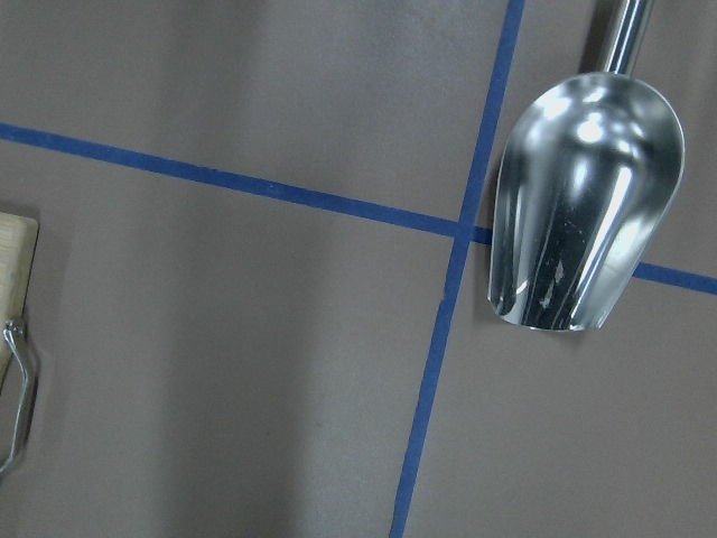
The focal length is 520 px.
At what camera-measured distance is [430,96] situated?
1.049ft

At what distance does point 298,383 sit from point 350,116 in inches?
6.73

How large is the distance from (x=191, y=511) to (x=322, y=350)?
0.134m

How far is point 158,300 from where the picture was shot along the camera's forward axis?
1.070 ft

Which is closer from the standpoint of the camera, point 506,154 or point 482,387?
point 506,154

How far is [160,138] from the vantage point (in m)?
0.322

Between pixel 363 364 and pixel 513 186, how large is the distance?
5.56 inches

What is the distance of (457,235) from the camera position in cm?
32.4

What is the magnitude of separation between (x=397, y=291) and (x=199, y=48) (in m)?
0.194

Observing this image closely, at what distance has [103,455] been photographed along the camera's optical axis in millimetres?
330

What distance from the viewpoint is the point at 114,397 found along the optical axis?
0.329 metres

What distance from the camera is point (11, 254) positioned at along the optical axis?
1.016 feet

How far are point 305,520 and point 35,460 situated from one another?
17.7 centimetres

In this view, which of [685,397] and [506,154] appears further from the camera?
[685,397]

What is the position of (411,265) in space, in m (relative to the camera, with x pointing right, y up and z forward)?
(0.032, 0.001, 0.325)

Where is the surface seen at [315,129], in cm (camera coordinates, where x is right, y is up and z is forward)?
(-2.8, 8.5, 32.1)

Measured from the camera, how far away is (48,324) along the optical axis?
0.327m

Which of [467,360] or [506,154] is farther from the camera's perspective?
[467,360]

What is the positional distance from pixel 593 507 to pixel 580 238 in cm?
17.5

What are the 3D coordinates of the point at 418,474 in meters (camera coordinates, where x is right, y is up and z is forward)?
(0.037, -0.132, 0.330)

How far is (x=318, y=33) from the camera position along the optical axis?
31.9cm
